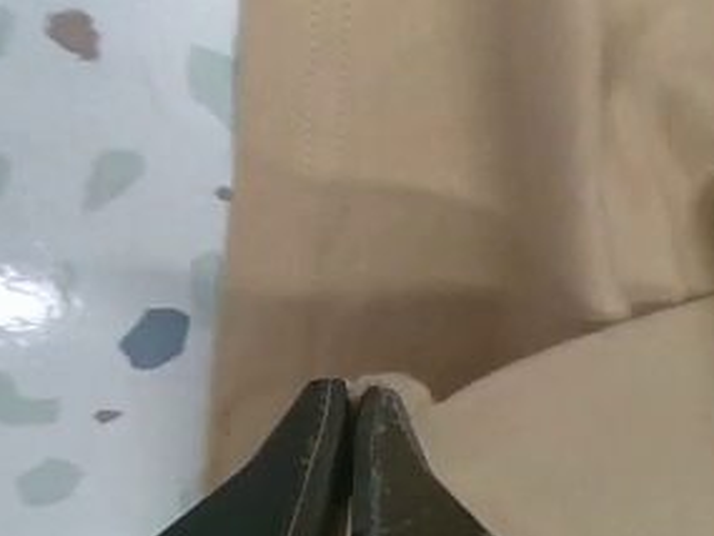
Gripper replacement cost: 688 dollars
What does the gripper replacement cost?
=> 688 dollars
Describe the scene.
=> A piece of tan fabric with stitching lies on a shiny white surface patterned with green, brown and blue-grey patches. Part of the fabric is folded over, and the tips of two dark gripper fingers meet at its edge. A bright light reflection shows on the surface at the left.
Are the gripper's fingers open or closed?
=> Closed, or nearly so
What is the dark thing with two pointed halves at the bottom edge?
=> It looks like the gripper's two dark fingers, with their tips together.
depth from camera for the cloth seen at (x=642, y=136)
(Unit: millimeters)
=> 217mm
